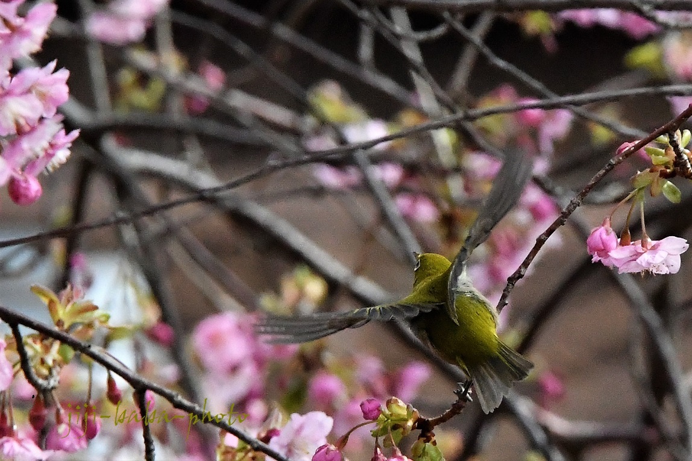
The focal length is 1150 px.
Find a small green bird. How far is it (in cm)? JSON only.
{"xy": [442, 306], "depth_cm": 63.2}
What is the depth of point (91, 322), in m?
0.60
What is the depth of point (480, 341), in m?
0.61
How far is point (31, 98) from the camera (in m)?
0.55
